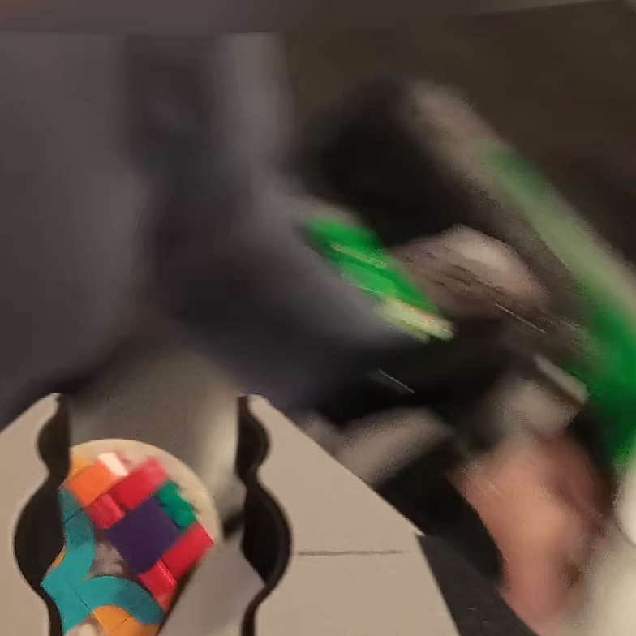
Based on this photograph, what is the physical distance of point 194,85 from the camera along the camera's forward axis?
13.73 inches

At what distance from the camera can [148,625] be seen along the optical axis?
0.158 m

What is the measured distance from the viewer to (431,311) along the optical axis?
0.263 m

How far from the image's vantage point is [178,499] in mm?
171

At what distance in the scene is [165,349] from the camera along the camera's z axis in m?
0.494

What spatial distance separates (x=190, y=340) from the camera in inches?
19.16

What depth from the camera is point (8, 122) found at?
0.841 feet
